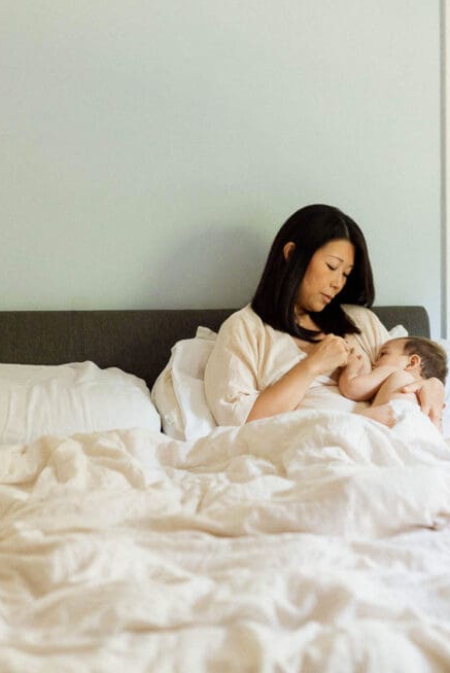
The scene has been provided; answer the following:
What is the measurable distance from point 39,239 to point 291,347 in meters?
0.96

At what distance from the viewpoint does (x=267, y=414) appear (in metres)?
2.50

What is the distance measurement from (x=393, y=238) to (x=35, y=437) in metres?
1.41

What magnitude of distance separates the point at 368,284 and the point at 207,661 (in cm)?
191

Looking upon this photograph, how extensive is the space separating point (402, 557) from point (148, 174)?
78.2 inches

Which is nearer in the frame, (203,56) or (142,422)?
(142,422)

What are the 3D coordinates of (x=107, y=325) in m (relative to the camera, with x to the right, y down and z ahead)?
(-0.38, -0.04, 2.99)

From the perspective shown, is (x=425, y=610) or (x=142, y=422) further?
(x=142, y=422)

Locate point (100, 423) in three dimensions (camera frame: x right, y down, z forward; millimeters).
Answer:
(-336, 235, 2509)

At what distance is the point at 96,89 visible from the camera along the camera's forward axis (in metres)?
3.06

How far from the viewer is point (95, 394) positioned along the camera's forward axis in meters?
2.59

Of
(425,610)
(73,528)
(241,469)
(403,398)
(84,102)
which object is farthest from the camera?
(84,102)

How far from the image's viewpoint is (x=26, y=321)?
9.84 feet

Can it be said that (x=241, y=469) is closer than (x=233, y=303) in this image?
Yes

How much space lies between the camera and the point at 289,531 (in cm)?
149

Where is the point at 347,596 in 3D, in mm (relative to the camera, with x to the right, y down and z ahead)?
(162, 343, 1216)

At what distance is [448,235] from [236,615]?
7.22 feet

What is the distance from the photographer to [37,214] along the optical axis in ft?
10.1

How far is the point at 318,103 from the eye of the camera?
309cm

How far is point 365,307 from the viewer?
2.93 meters

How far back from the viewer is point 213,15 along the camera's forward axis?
3062 mm

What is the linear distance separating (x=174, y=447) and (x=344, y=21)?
5.69 feet

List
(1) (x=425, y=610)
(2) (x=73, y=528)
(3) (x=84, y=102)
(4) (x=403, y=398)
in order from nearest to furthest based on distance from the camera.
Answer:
1. (1) (x=425, y=610)
2. (2) (x=73, y=528)
3. (4) (x=403, y=398)
4. (3) (x=84, y=102)
